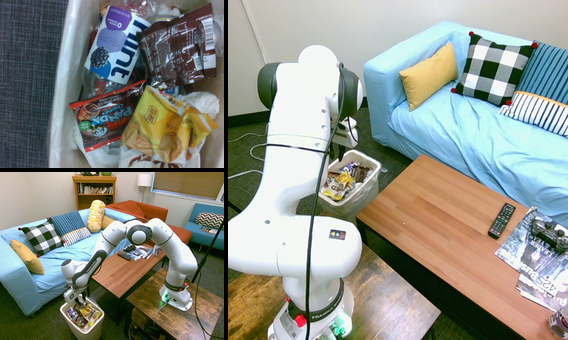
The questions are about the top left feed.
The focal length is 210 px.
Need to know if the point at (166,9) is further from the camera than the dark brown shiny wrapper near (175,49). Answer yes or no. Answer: Yes
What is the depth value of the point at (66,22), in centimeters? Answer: 20.1 cm
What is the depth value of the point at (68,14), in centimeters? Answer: 20.0 cm
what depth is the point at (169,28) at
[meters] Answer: 0.224 m
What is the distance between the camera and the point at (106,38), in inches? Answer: 9.2 in
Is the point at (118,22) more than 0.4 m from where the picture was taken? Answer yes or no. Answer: No
